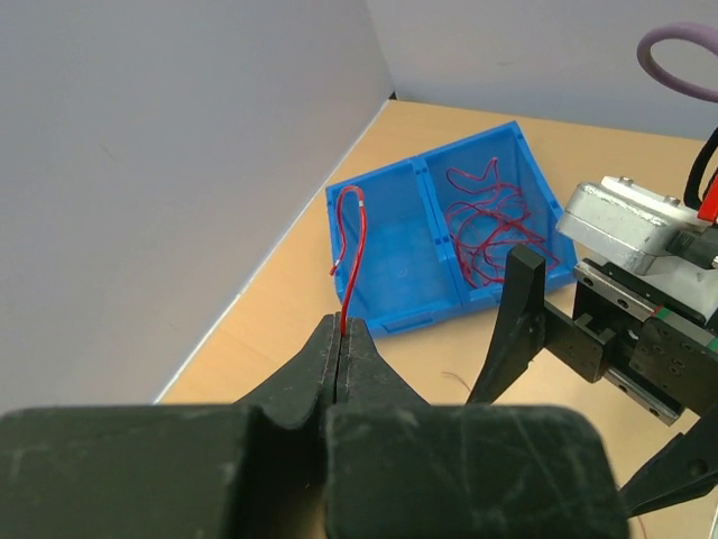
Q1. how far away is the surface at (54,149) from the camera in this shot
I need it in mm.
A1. 493 mm.

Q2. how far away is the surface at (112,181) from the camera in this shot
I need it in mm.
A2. 556 mm.

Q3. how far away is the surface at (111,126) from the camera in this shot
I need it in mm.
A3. 533 mm.

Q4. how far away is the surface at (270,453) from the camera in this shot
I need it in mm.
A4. 46 mm.

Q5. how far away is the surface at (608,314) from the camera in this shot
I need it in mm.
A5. 247 mm.

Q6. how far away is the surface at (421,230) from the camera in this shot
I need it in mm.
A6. 728 mm.

